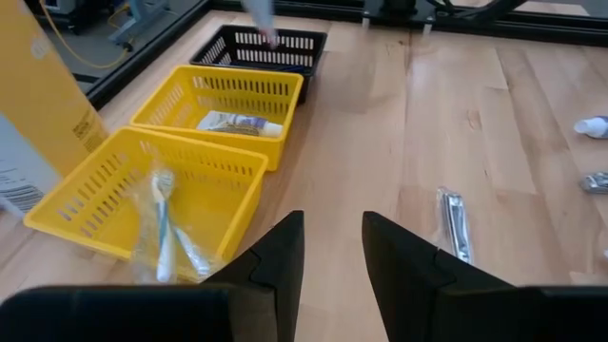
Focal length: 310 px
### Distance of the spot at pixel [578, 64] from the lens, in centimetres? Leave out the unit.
47.0

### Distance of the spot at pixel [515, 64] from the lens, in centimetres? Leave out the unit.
47.0

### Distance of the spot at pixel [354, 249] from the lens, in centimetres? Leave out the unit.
26.6

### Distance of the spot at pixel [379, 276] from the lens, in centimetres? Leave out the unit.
8.8

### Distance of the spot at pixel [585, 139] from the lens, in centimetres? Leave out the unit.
35.6

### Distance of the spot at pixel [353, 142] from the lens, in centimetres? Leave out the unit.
35.6

